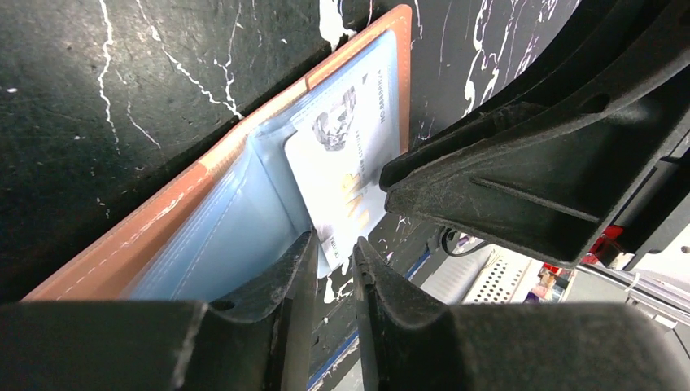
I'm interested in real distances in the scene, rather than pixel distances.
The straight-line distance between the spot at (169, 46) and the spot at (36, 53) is 25 millimeters.
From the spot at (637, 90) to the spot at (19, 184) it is 162 millimeters.
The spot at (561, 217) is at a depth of 139 millimeters.
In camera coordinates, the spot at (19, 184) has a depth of 70 millimeters.
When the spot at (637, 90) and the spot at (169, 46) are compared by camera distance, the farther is the spot at (637, 90).
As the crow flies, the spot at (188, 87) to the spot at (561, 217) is 141 millimeters.
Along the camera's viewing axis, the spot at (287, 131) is 110 millimeters out.
